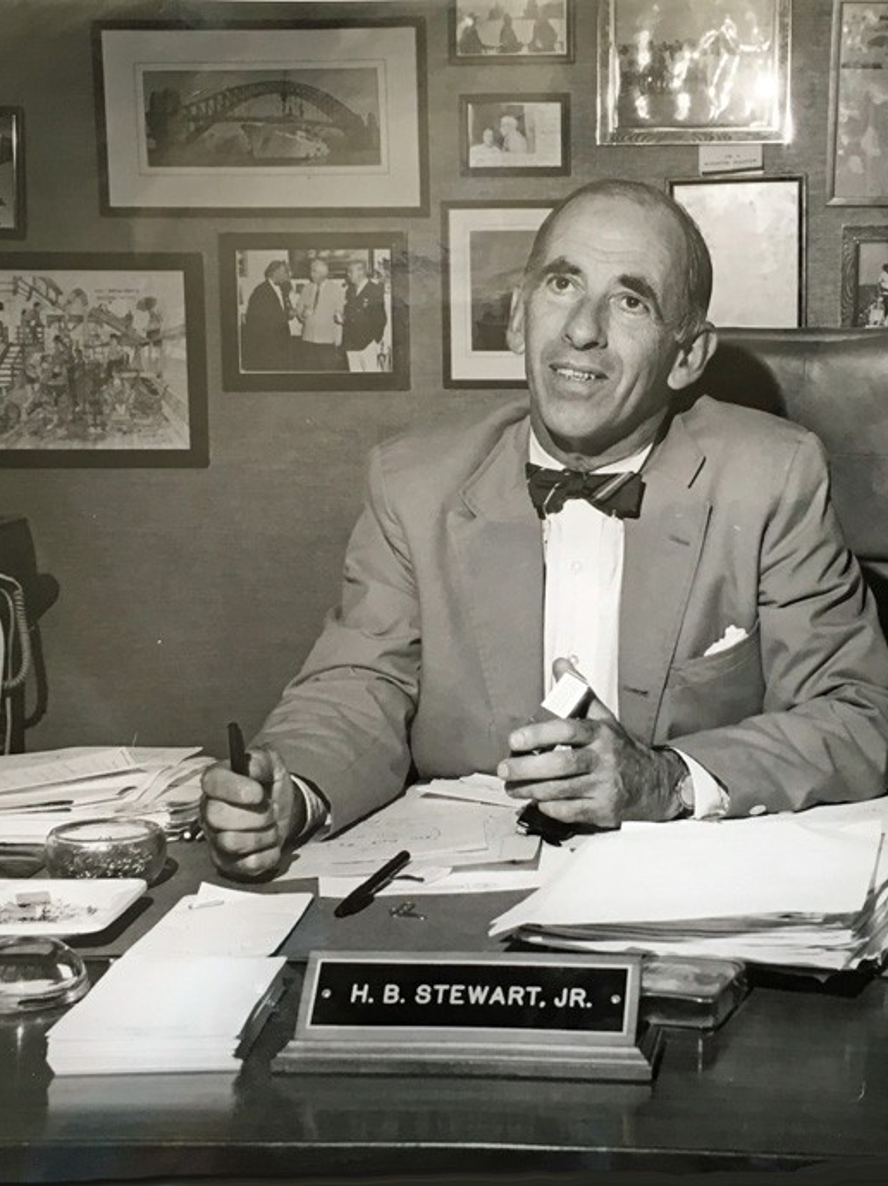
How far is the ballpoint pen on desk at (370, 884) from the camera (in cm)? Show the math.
Opposite edges: (336, 917), (410, 854)
Physical size ≈ 7.3 cm
Apparent size = sqrt((410 - 336)^2 + (917 - 854)^2) = 97 px
Focal length ≈ 1410 px
Distance = focal length * physical size / apparent size = 1410 * 7.3 / 97 = 106.1 cm
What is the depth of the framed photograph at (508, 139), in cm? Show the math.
Opposite edges: (462, 134), (569, 134)
Physical size ≈ 18.4 cm
Apparent size = 569 - 462 = 107 px
Distance = focal length * physical size / apparent size = 1410 * 18.4 / 107 = 242.5 cm
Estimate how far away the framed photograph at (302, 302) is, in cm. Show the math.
Opposite edges: (220, 312), (409, 312)
Physical size ≈ 33.8 cm
Apparent size = 409 - 220 = 189 px
Distance = focal length * physical size / apparent size = 1410 * 33.8 / 189 = 252.2 cm
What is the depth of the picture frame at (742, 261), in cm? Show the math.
Opposite edges: (736, 177), (736, 328)
Physical size ≈ 26.2 cm
Apparent size = 328 - 177 = 151 px
Distance = focal length * physical size / apparent size = 1410 * 26.2 / 151 = 244.6 cm
